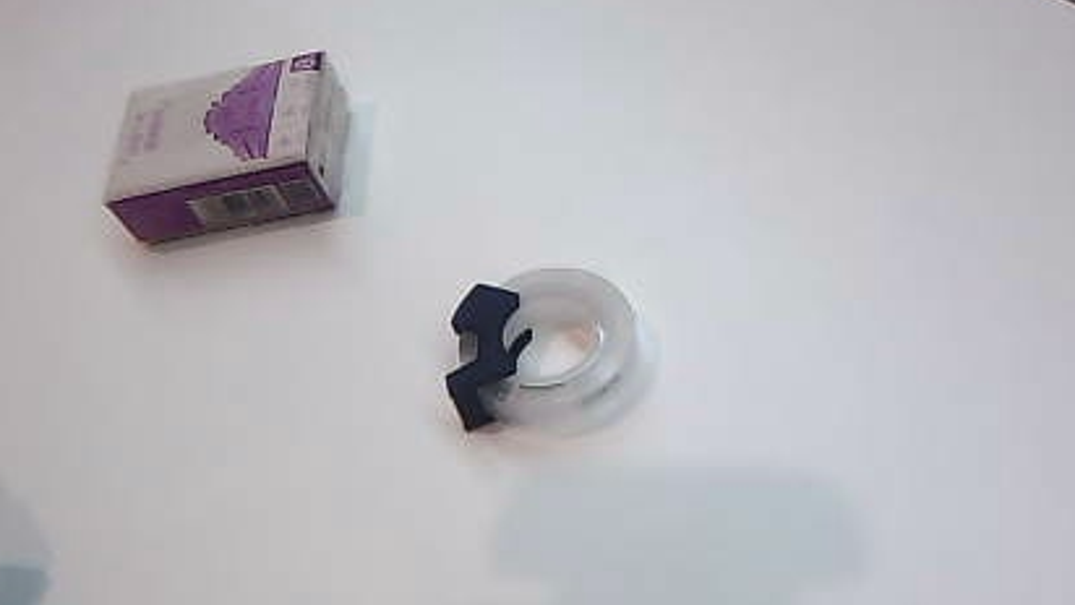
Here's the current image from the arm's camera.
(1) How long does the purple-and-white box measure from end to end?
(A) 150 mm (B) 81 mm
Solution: (B)
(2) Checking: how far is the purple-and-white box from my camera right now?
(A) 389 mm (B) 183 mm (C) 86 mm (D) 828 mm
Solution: (A)
